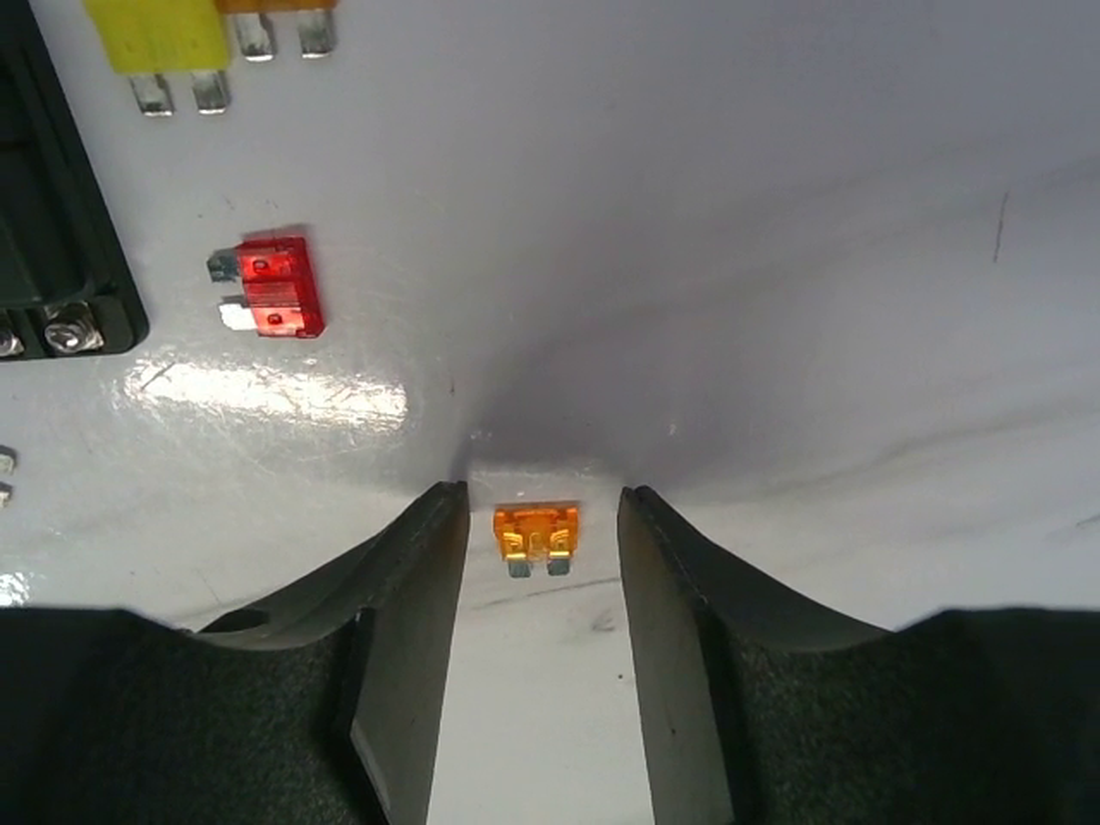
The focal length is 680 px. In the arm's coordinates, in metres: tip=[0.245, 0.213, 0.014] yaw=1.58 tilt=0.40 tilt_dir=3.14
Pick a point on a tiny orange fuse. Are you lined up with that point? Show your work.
Tiny orange fuse: pixel (533, 531)
Going straight down, the gripper lands at: (529, 490)
Gap right in the image ~ 0.001 m
Gap up in the image ~ -0.010 m
Image right, in the arm's axes = (cos(yaw), sin(yaw)) = (cos(1.58), sin(1.58)) = (-0.009, 1.000)
Image up, in the arm's axes = (-sin(yaw), cos(yaw)) = (-1.000, -0.009)
Move = gap right * image right + gap up * image up = 0.001 * (-0.009, 1.000) + (-0.010) * (-1.000, -0.009) = (0.010, 0.001) m
New position = tip + move = (0.245, 0.213) + (0.010, 0.001) = (0.255, 0.214) m
Length of the move = sqrt(0.010**2 + 0.001**2) = 0.010 m
Lined up (within 0.02 m)? 0.010 < 0.02, so yes
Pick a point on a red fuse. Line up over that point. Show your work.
Red fuse: pixel (281, 308)
Going straight down, the gripper lands at: (529, 490)
Gap right in the image ~ -0.046 m
Gap up in the image ~ 0.044 m
Image right, in the arm's axes = (cos(yaw), sin(yaw)) = (cos(1.58), sin(1.58)) = (-0.009, 1.000)
Image up, in the arm's axes = (-sin(yaw), cos(yaw)) = (-1.000, -0.009)
Move = gap right * image right + gap up * image up = -0.046 * (-0.009, 1.000) + 0.044 * (-1.000, -0.009) = (-0.044, -0.046) m
New position = tip + move = (0.245, 0.213) + (-0.044, -0.046) = (0.201, 0.167) m
Length of the move = sqrt((-0.044)**2 + (-0.046)**2) = 0.064 m
Lined up to begin with (within 0.02 m)? 0.064 >= 0.02, so no
